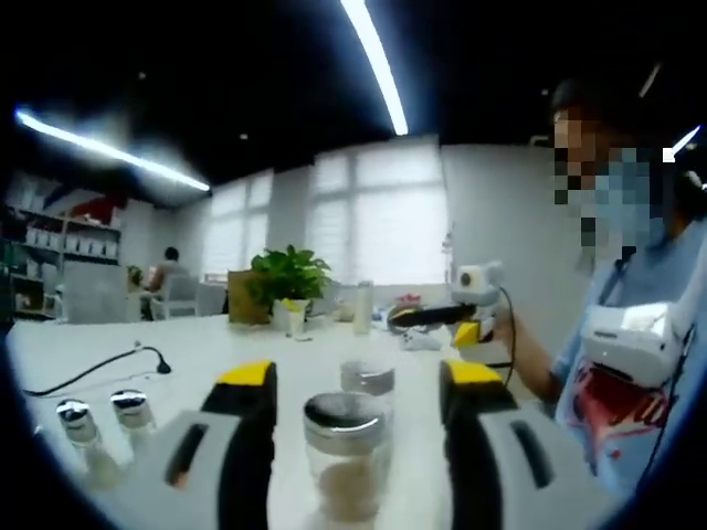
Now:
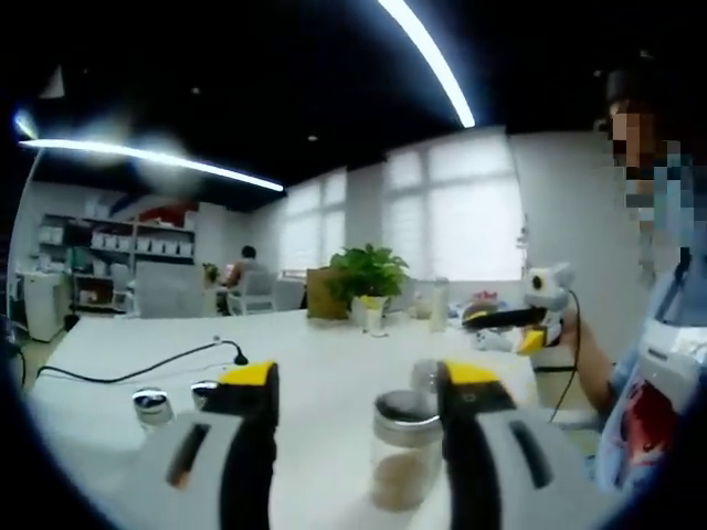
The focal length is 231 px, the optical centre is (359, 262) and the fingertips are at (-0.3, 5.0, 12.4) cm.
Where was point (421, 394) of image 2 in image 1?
[354, 396]
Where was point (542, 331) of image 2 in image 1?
[476, 324]
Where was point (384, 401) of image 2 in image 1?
[316, 406]
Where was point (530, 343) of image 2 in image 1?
[462, 336]
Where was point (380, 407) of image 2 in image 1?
[311, 414]
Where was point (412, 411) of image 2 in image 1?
[347, 415]
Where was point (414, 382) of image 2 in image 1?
[345, 384]
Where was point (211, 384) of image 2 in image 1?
[134, 394]
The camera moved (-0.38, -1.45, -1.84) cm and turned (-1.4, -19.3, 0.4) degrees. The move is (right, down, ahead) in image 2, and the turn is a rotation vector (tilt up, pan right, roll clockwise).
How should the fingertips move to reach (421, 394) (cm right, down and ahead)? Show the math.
Match in image 1: (354, 396)
Lens distortion: too large to triangulate
Depth by eye ≈ 16.2 cm
Right of the camera ≈ 5.1 cm
Down from the camera ≈ 10.9 cm
Offset = (right, down, depth) − fingertips = (5.1, 10.9, 16.2) − (-0.3, 5.0, 12.4) = (5.4, 5.9, 3.8) cm
Would closing now pinch that exact spot? no
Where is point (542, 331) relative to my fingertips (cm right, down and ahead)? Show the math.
Match in image 1: (476, 324)
Lens distortion: too large to triangulate
Depth by eye ≈ 22.3 cm
Right of the camera ≈ 24.2 cm
Down from the camera ≈ 9.2 cm
Offset = (right, down, depth) − fingertips = (24.2, 9.2, 22.3) − (-0.3, 5.0, 12.4) = (24.5, 4.2, 9.9) cm
Would closing now pinch that exact spot? no
